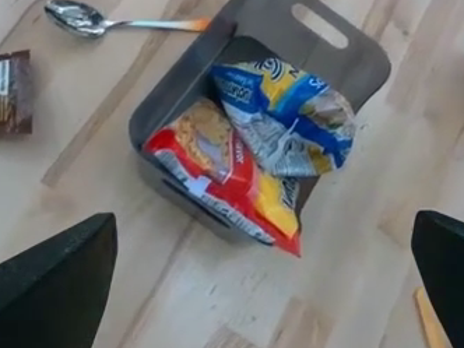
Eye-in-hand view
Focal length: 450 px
- Pick whichever of the dark grey plastic bin seen at (x=255, y=30) and the yellow-and-blue snack bag seen at (x=292, y=116) is closer to the fingertips.
= yellow-and-blue snack bag
